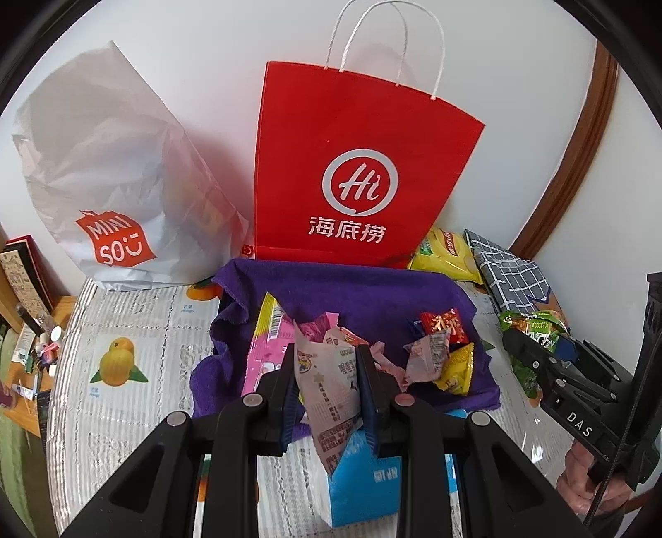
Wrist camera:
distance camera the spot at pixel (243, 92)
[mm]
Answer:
245 millimetres
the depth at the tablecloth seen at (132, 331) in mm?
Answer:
246 millimetres
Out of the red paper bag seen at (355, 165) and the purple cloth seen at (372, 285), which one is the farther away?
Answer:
the purple cloth
